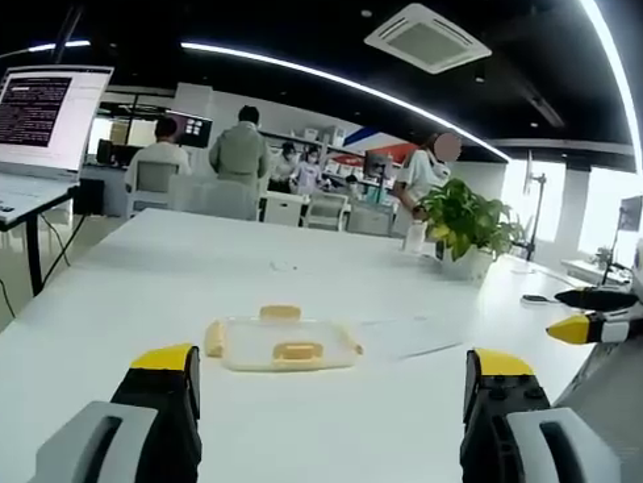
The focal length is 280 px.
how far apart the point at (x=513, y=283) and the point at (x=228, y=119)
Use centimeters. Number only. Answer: 564.4
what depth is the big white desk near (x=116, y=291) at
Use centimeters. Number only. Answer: 35.9
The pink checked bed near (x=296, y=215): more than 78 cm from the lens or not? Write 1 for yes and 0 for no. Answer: no pink checked bed visible
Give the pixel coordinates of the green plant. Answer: (x=464, y=219)
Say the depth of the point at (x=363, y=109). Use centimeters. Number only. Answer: 543.8
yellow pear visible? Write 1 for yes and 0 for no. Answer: 0
